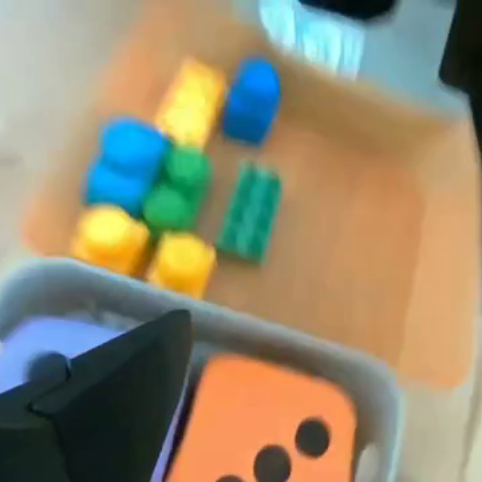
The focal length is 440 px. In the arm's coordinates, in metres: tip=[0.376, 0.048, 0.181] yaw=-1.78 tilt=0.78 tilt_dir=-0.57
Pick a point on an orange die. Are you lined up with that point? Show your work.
Orange die: at (261, 430)
Spot straight below the gripper: (262, 359)
Error right in the image ≈ 0.001 m
Error up in the image ≈ -0.028 m
Image right, in the arm's axes = (cos(yaw), sin(yaw)) = (cos(-1.78), sin(-1.78)) = (-0.208, -0.978)
Image up, in the arm's axes = (-sin(yaw), cos(yaw)) = (0.978, -0.208)
Move = error right × image right + error up × image up = 0.001 × (-0.208, -0.978) + (-0.028) × (0.978, -0.208) = (-0.028, 0.005) m
New position = tip + move = (0.376, 0.048) + (-0.028, 0.005) = (0.348, 0.053) m
Length of the move = √((-0.028)² + 0.005²) = 0.028 m
Lined up (within 0.02 m)? 0.028 ≥ 0.02, so no
